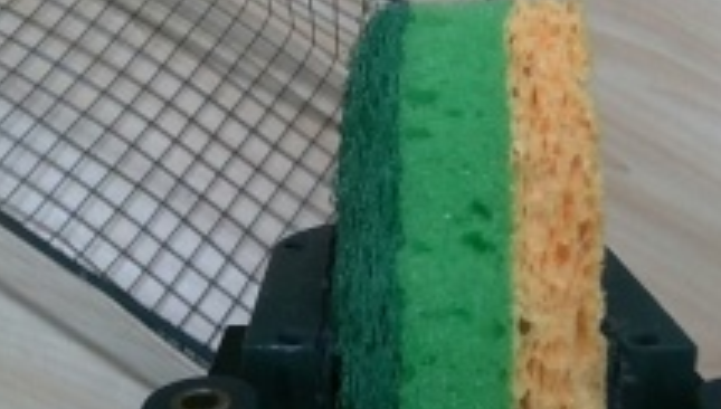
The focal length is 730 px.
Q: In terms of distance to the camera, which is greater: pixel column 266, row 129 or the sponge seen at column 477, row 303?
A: Pixel column 266, row 129
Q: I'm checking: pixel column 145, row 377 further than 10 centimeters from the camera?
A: Yes
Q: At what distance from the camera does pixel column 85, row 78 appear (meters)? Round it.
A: 0.33 meters
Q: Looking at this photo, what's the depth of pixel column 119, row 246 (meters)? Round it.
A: 0.30 meters
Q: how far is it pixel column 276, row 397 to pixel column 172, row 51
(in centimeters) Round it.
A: 28 centimeters
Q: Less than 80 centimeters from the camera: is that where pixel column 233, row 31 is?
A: Yes
